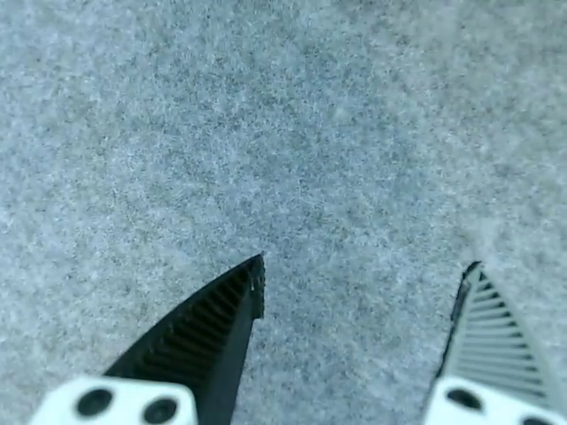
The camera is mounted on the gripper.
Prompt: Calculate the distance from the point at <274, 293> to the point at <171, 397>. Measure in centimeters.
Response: Around 9.0 centimeters

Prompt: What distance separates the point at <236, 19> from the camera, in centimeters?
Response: Around 16.4 centimeters

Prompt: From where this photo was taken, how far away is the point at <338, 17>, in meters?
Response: Around 0.157 meters

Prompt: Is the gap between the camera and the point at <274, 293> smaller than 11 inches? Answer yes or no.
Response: Yes

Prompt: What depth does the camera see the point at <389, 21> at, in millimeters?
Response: Around 154 millimeters

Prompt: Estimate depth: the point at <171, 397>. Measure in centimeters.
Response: Around 7.4 centimeters

